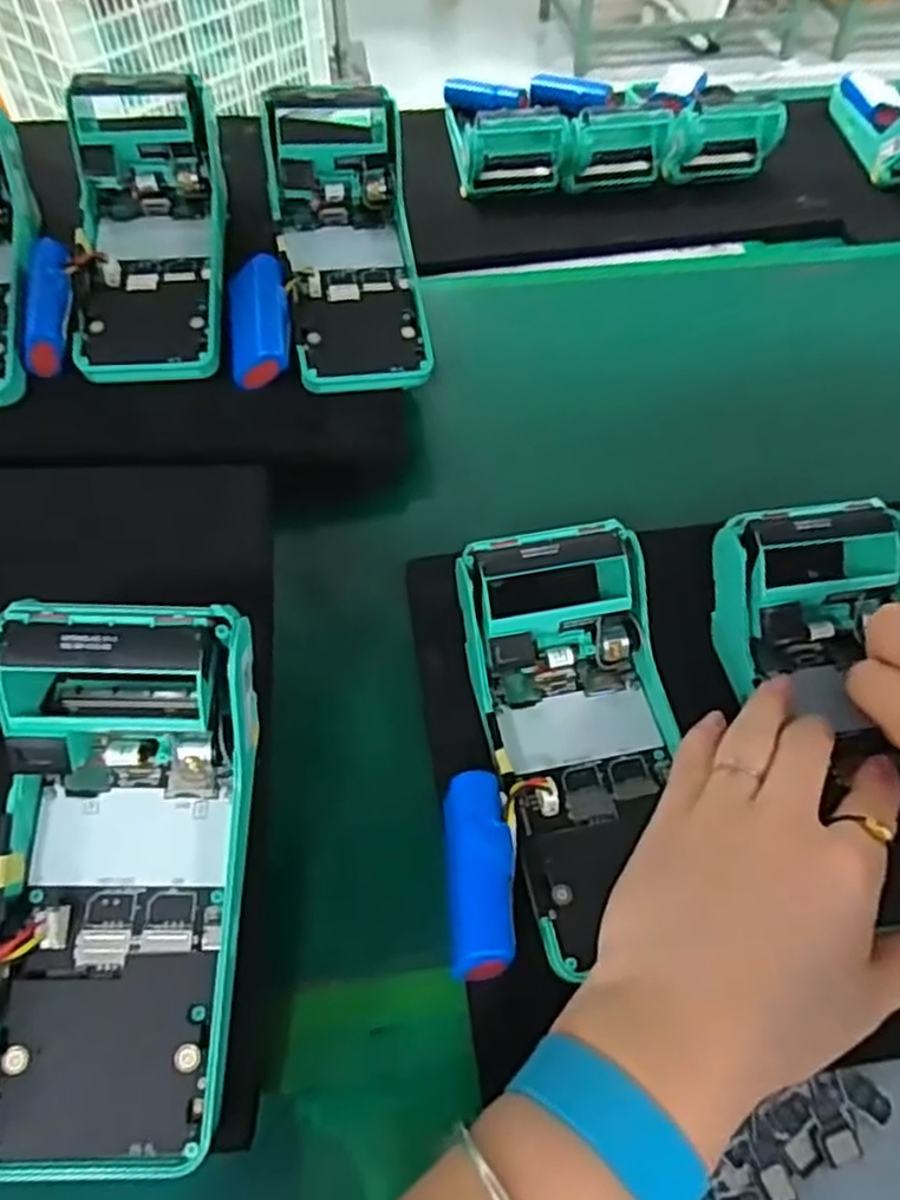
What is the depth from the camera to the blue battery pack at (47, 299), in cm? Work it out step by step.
Edge pixels: (53, 238), (40, 378)
Physical span across the view ~ 7.4 cm
Span in the image = sqrt((53 - 40)**2 + (378 - 238)**2) = 141 px
Focal length ~ 820 px
Distance from the camera = focal length * physical span / span in the image = 820 * 7.4 / 141 = 43.0 cm
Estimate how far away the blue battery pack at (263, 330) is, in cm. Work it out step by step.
Edge pixels: (257, 254), (263, 388)
Physical span across the view ~ 7.2 cm
Span in the image = sqrt((263 - 257)**2 + (388 - 254)**2) = 134 px
Distance from the camera = focal length * physical span / span in the image = 820 * 7.2 / 134 = 44.1 cm
